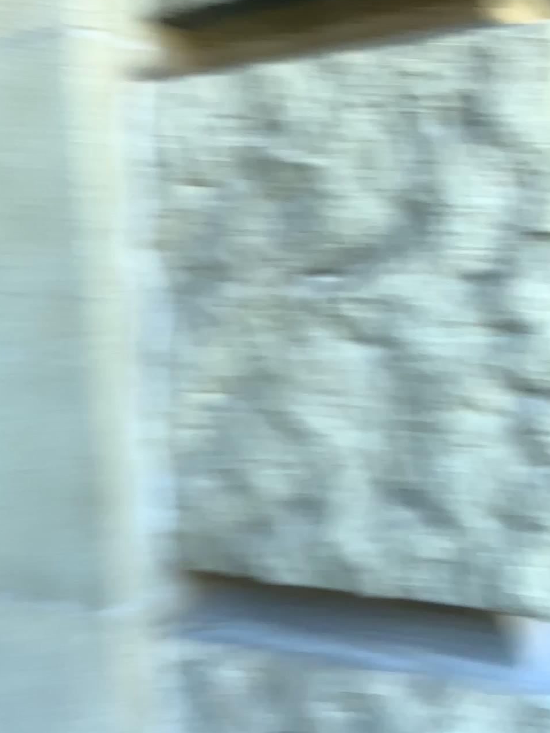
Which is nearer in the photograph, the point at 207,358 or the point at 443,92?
the point at 443,92

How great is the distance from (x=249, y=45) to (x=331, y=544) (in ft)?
1.51

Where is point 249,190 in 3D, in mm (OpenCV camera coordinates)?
(-21, -148, 781)

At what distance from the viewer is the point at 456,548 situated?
0.73 m

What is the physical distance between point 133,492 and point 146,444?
4 centimetres

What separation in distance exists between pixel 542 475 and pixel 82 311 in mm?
412

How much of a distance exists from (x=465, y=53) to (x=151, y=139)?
0.28 metres

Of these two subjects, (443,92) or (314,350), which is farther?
(314,350)

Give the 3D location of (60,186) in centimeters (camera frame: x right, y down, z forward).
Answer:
(-19, -16, 81)

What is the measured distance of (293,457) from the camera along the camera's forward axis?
790mm

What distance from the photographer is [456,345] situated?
71 cm

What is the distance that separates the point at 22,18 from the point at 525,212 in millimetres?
465

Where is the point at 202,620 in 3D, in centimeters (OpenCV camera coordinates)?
(-7, 24, 88)

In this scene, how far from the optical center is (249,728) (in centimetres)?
84

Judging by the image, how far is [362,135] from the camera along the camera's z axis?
2.39 feet

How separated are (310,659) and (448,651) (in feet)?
0.39

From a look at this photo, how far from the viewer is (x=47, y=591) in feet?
2.82

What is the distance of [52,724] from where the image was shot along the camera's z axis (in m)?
0.87

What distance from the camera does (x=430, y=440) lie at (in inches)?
28.7

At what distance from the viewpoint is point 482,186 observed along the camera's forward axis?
2.25 feet
